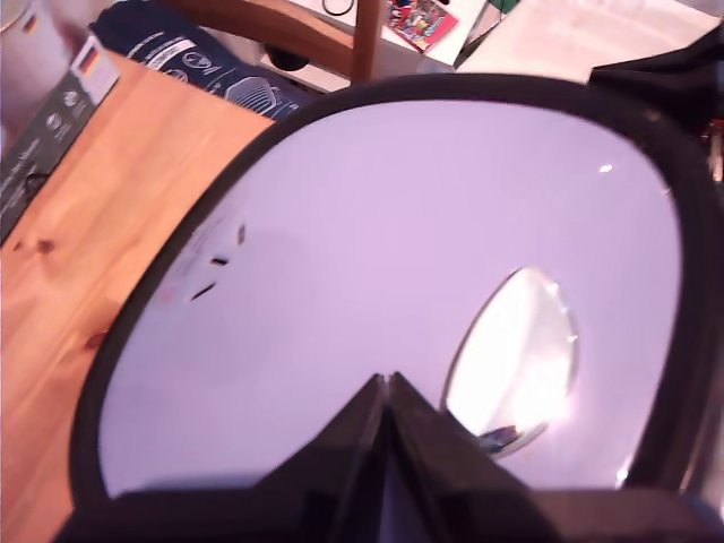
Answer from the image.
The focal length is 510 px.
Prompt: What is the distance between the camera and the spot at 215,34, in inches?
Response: 28

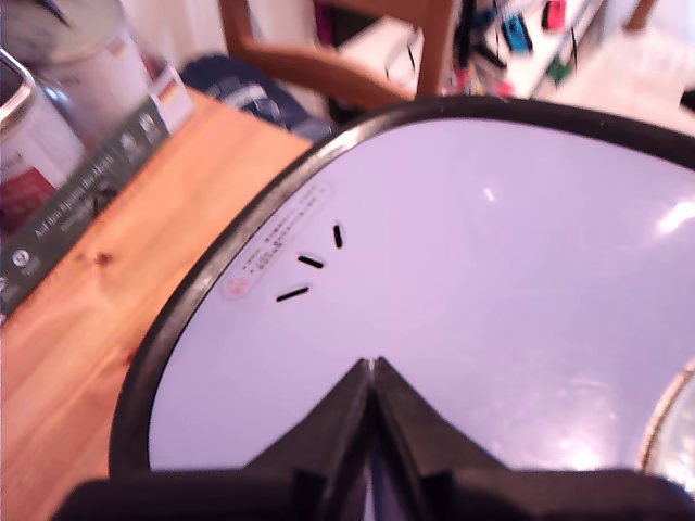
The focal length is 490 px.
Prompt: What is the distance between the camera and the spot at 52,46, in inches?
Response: 15

